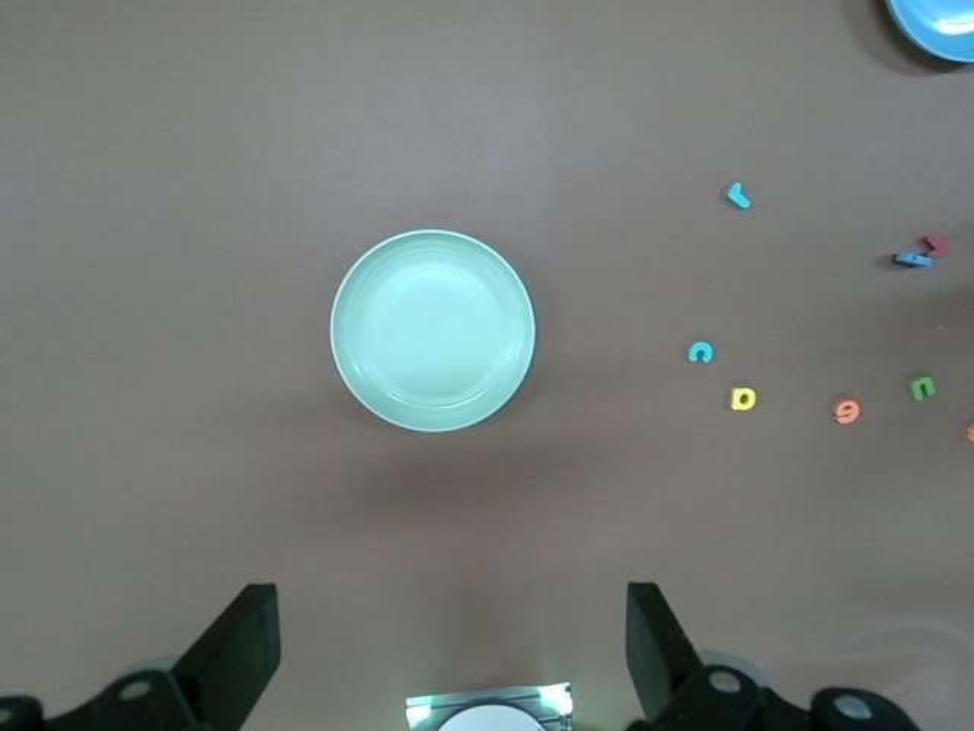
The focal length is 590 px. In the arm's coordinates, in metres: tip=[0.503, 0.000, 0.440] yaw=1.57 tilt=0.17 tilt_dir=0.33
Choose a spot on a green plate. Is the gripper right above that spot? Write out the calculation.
Green plate: pixel (434, 331)
Going straight down, the gripper lands at: (457, 328)
Gap right in the image ≈ -0.023 m
Gap up in the image ≈ -0.002 m
Image right, in the arm's axes = (cos(yaw), sin(yaw)) = (cos(1.57), sin(1.57)) = (0.001, 1.000)
Image up, in the arm's axes = (-sin(yaw), cos(yaw)) = (-1.000, 0.001)
Move = gap right × image right + gap up × image up = -0.023 × (0.001, 1.000) + (-0.002) × (-1.000, 0.001) = (0.002, -0.023) m
Target = tip + move = (0.503, 0.000) + (0.002, -0.023) = (0.505, -0.023) m
Distance to move = √(0.002² + (-0.023)²) = 0.023 m
Lined up (within 0.02 m)? 0.023 ≥ 0.02, so no
